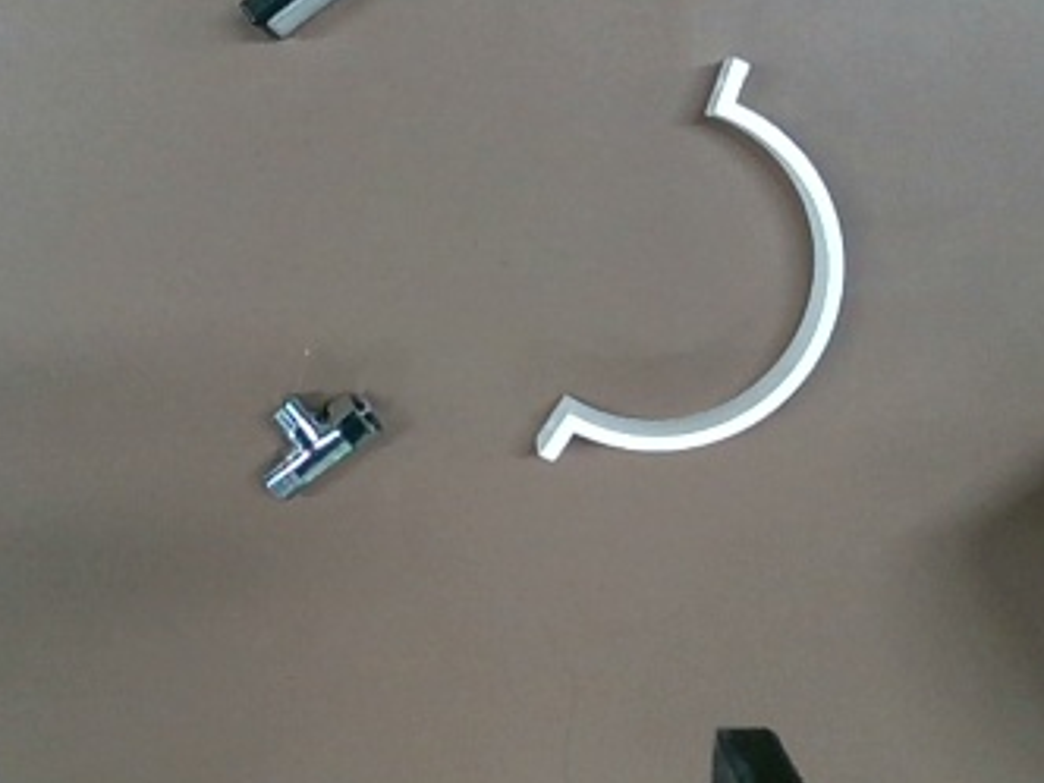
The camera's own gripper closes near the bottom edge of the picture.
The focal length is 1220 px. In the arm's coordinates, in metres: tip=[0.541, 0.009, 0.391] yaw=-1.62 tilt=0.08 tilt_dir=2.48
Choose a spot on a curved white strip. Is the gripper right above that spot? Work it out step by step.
Curved white strip: pixel (655, 435)
Spot straight below the gripper: (455, 302)
Error right in the image ≈ 0.090 m
Error up in the image ≈ -0.060 m
Image right, in the arm's axes = (cos(yaw), sin(yaw)) = (cos(-1.62), sin(-1.62)) = (-0.049, -0.999)
Image up, in the arm's axes = (-sin(yaw), cos(yaw)) = (0.999, -0.049)
Move = error right × image right + error up × image up = 0.090 × (-0.049, -0.999) + (-0.060) × (0.999, -0.049) = (-0.064, -0.087) m
Goal = tip + move = (0.541, 0.009) + (-0.064, -0.087) = (0.477, -0.078) m
Distance to move = √((-0.064)² + (-0.087)²) = 0.108 m
Lined up (within 0.02 m)? 0.108 ≥ 0.02, so no
